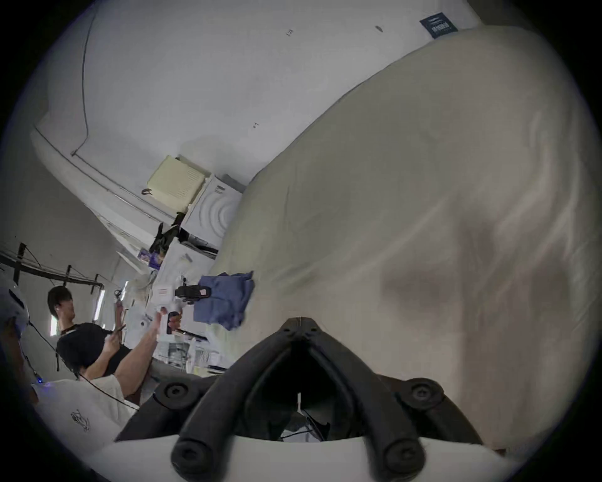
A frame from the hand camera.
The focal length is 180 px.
sensor-to-spot at pixel (x=296, y=120) distance - 957mm.
the spot at pixel (x=325, y=311) / the spot at pixel (x=427, y=276) distance - 144mm.
closer to camera (the spot at pixel (x=387, y=173) vs the spot at pixel (x=427, y=276)) - The spot at pixel (x=427, y=276).
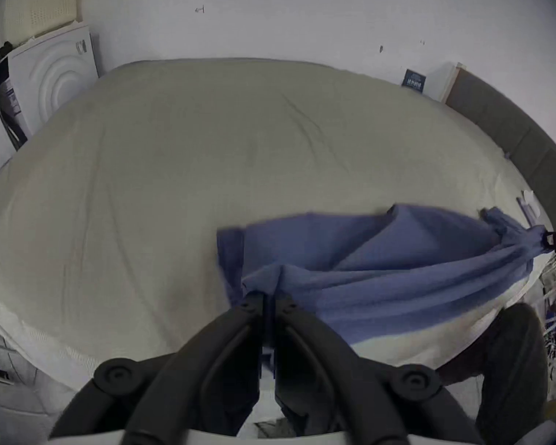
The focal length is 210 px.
sensor-to-spot at pixel (x=317, y=157) distance - 314mm.
the spot at pixel (x=276, y=35) / the spot at pixel (x=258, y=51) distance - 124mm.
closer to camera (the spot at pixel (x=206, y=126) vs the spot at pixel (x=276, y=35)) - The spot at pixel (x=206, y=126).
